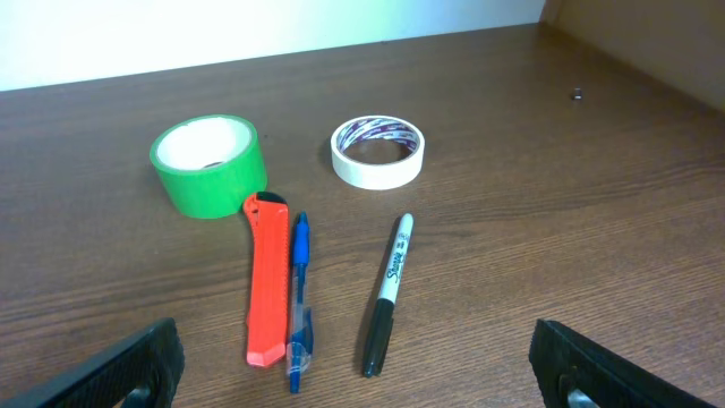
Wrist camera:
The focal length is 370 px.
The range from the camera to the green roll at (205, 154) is 36.5 cm.
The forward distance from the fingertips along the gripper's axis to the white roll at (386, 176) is 24.4 cm.
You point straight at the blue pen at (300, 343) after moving 3.7 cm left and 10.6 cm down.
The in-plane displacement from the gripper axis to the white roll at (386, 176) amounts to 2.3 cm right and 4.6 cm down.
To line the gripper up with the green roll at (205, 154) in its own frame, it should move 15.5 cm left and 3.7 cm down.
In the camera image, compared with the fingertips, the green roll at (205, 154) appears higher.
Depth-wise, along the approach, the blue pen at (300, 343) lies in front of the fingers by 10.2 cm.
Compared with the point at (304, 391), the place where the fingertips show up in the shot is higher.
